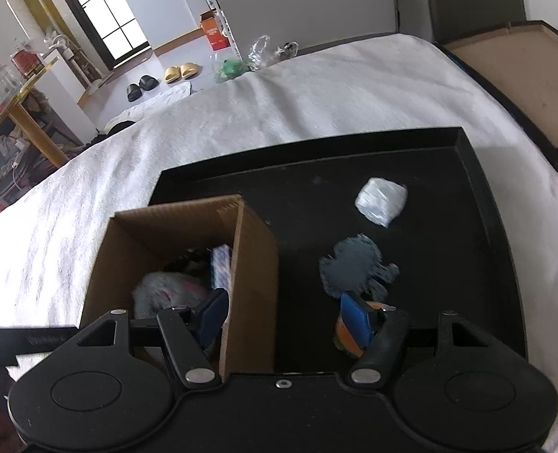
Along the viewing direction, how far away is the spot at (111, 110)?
1684 mm
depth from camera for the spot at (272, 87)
441 mm
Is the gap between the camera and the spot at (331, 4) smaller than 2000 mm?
yep
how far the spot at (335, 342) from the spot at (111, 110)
2177 mm
